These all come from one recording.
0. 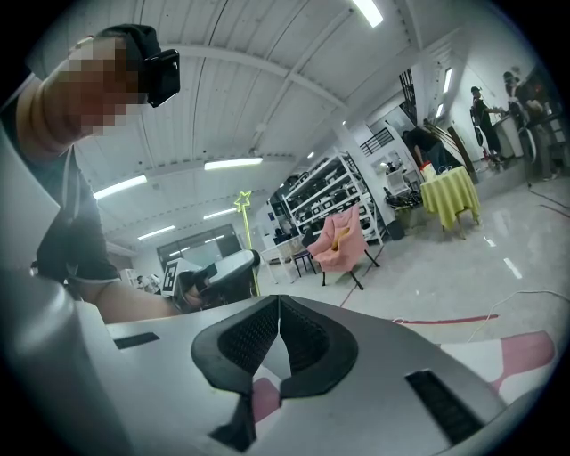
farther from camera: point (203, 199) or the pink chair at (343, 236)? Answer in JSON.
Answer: {"estimate": "point (203, 199)"}
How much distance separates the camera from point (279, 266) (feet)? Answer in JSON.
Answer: {"estimate_ft": 14.2}
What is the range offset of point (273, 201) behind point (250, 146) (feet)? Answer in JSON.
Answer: {"estimate_ft": 9.4}
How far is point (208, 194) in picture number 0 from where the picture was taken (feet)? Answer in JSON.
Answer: {"estimate_ft": 11.8}
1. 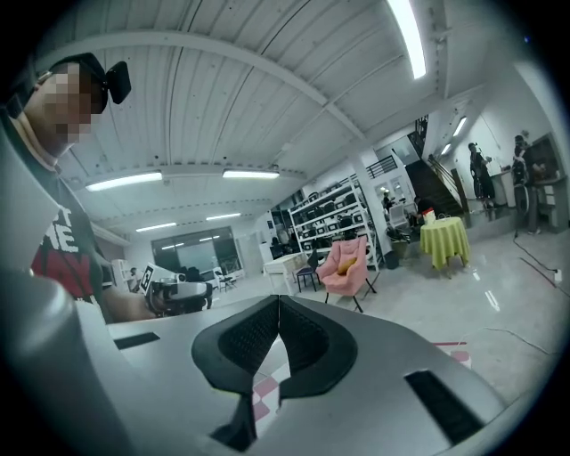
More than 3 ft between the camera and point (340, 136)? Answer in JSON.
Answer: {"estimate": true}
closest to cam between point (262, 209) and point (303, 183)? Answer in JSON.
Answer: {"estimate": "point (303, 183)"}
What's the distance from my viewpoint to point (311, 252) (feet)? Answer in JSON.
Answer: {"estimate_ft": 11.8}
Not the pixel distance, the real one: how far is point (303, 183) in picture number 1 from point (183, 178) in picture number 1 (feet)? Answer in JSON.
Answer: {"estimate_ft": 10.4}
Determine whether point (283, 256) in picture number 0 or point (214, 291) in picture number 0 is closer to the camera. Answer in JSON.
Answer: {"estimate": "point (214, 291) in picture number 0"}
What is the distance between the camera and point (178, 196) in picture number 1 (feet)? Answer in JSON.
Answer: {"estimate_ft": 9.2}
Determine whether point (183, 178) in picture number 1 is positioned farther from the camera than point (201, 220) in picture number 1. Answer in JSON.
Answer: {"estimate": false}
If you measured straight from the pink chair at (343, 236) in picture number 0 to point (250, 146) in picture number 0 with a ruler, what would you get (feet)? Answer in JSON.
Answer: {"estimate_ft": 8.5}
